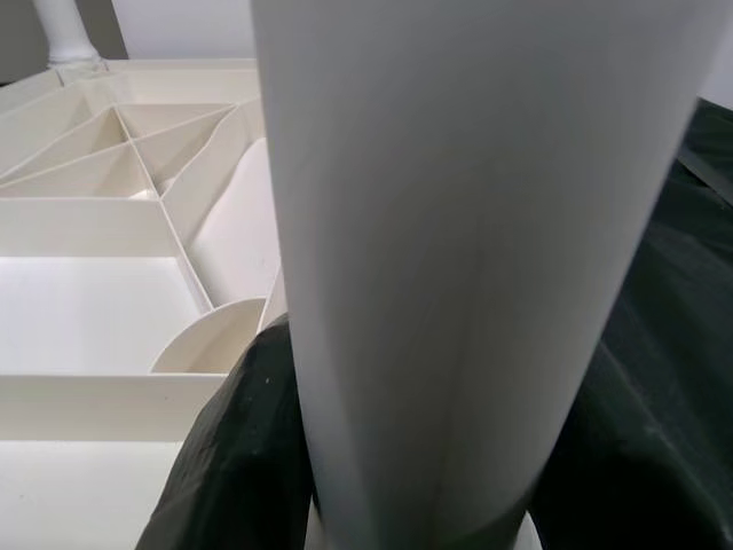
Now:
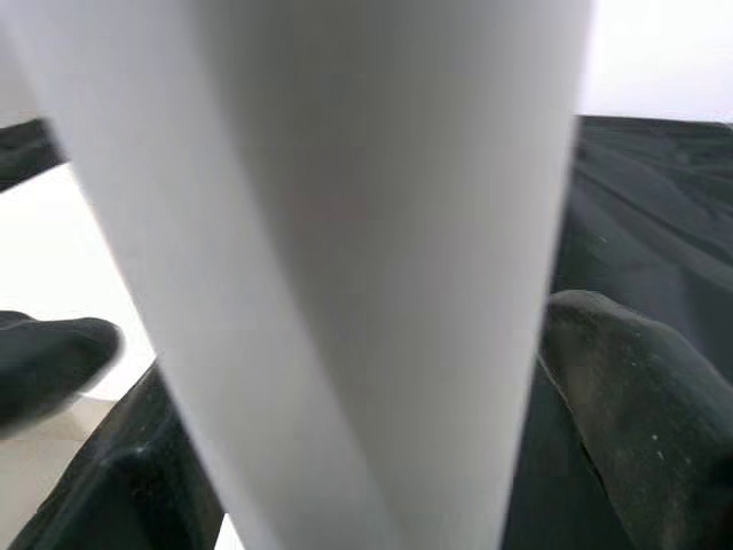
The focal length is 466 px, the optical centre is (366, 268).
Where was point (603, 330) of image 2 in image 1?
on the gripper
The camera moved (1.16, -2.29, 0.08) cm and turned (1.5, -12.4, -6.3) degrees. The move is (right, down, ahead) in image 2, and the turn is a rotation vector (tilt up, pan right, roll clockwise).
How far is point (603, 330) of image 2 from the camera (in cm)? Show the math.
Same point in image 1: it moves with the camera, so can't triangulate
Depth ≈ 7.1 cm
